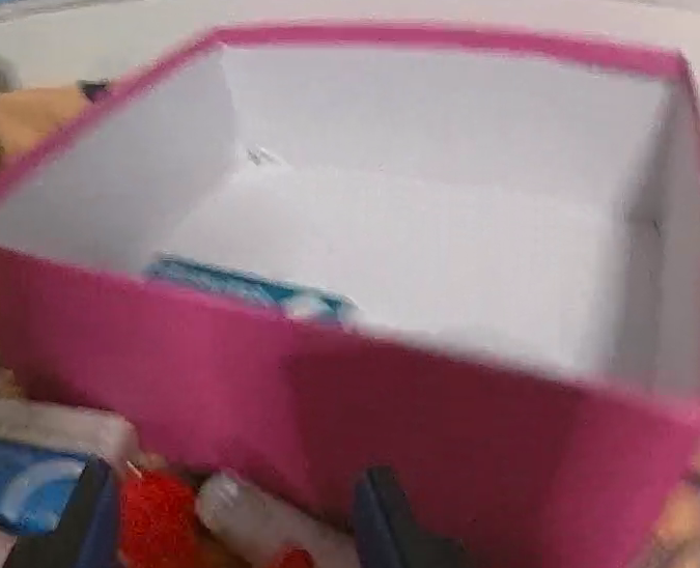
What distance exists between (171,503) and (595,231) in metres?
0.266

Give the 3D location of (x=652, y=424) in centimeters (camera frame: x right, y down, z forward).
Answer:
(6.9, 3.0, 12.9)

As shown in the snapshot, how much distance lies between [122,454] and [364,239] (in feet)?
0.607

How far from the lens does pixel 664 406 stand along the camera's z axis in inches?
4.95

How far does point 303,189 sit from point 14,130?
1.080 feet

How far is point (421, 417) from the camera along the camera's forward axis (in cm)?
16.0

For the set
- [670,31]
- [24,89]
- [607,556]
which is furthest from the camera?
[24,89]

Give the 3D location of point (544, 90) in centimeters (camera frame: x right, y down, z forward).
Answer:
(10.9, -10.5, 32.7)

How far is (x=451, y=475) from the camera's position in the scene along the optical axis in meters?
0.170

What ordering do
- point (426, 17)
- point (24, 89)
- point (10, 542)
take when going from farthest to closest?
point (24, 89) > point (426, 17) > point (10, 542)

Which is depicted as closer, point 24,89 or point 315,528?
point 315,528

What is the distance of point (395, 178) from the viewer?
15.99 inches

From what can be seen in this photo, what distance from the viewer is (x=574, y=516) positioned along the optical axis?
160 millimetres

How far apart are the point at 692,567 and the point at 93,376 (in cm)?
23.9

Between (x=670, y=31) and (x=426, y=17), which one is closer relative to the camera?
(x=670, y=31)

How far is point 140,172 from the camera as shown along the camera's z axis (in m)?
0.353

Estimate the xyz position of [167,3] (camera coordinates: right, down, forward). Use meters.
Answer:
(-0.136, -0.225, 0.456)

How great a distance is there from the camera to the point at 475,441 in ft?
0.515

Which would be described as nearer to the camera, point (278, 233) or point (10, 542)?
point (10, 542)

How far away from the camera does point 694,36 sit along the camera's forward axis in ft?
1.047

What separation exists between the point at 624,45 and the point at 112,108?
0.900ft

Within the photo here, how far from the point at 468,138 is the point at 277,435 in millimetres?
236

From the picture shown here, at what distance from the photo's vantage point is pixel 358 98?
382 mm
